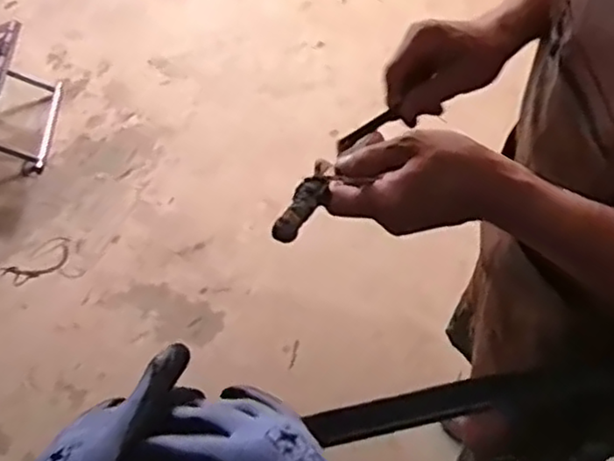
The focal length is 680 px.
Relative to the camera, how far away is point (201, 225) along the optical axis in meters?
1.921

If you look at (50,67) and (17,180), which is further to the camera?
(50,67)

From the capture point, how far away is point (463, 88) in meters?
0.610

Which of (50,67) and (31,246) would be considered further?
(50,67)

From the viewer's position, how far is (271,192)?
1.920 metres

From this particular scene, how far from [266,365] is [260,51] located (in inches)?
45.14

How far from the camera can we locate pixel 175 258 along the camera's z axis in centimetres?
188.5

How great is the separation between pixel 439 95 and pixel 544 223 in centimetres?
18.4

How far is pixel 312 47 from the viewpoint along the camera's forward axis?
92.49 inches

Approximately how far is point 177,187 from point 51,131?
0.512 meters

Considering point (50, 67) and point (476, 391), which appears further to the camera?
point (50, 67)

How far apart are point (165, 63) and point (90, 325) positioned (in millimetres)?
951

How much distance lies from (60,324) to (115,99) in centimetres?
80.1

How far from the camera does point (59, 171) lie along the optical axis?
2.146 metres

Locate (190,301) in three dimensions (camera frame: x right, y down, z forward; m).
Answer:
(-0.313, 0.192, 1.880)

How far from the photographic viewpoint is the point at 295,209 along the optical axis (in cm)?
49.2

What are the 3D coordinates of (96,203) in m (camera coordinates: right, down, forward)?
(-0.619, -0.081, 2.064)

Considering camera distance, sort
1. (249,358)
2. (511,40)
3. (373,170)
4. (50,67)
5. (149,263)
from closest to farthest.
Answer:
(373,170) < (511,40) < (249,358) < (149,263) < (50,67)

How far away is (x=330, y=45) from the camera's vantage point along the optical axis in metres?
2.341

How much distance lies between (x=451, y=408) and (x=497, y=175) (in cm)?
16.7

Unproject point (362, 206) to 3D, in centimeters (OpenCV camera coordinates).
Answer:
(4.1, -1.8, 50.7)

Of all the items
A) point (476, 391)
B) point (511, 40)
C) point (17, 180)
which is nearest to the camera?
point (476, 391)

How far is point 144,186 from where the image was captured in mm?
2086
